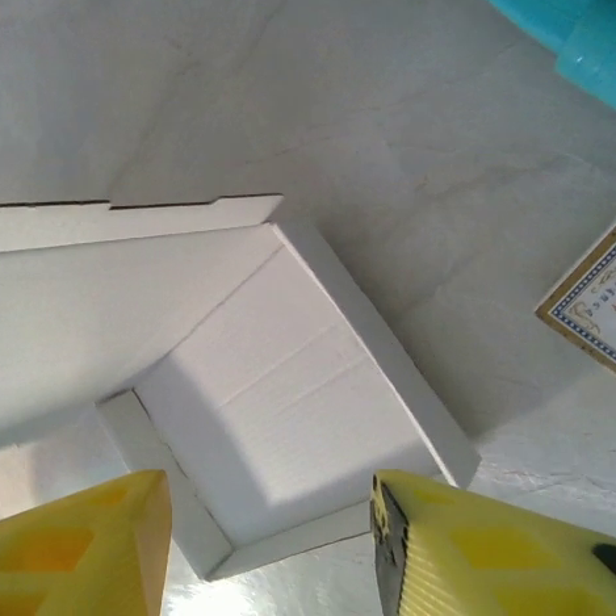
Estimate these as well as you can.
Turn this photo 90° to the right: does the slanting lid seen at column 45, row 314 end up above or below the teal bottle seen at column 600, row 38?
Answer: Above
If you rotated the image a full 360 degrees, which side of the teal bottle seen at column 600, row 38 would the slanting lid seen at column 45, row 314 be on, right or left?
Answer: Left
